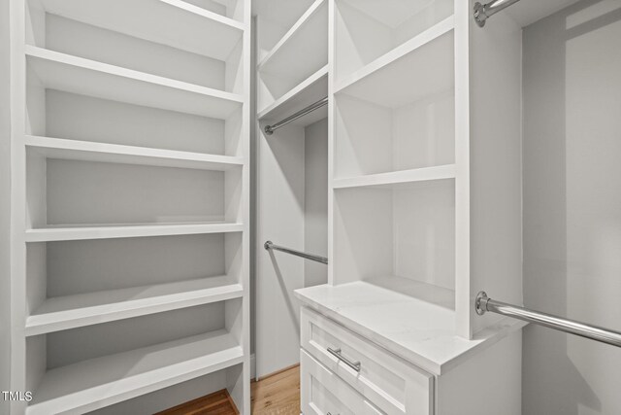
Can u tell how long the wooden shelf @ 128,302 is
Answer: about 74 centimetres
Give me a length estimate for the closet cubby @ 127,277.
Answer: about 80 centimetres
From where this photo was taken, how far away is the closet cubby @ 127,277?
Answer: about 131 centimetres
